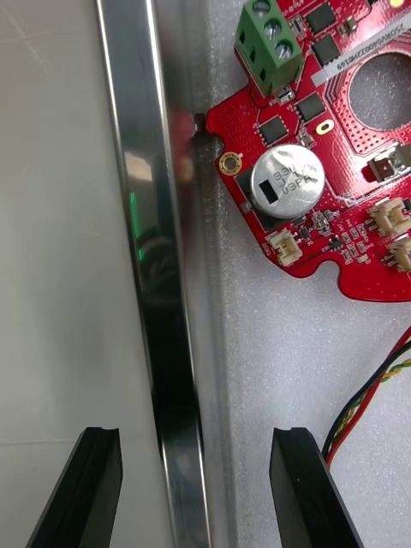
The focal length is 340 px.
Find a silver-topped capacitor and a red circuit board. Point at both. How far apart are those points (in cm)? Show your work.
Silver-topped capacitor: at (282, 181), depth ~ 7.4 cm
Red circuit board: at (363, 265), depth ~ 9.0 cm
Gap in the image plane ~ 3.1 cm
Depth gap = 9.0 - 7.4 = 1.6 cm
Straight-line distance = sqrt(gap in the image plane**2 + depth gap**2) = sqrt(3.1**2 + 1.6**2) = 3.5 cm
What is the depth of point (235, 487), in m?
0.128
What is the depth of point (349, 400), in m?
0.116
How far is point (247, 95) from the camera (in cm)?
8.7
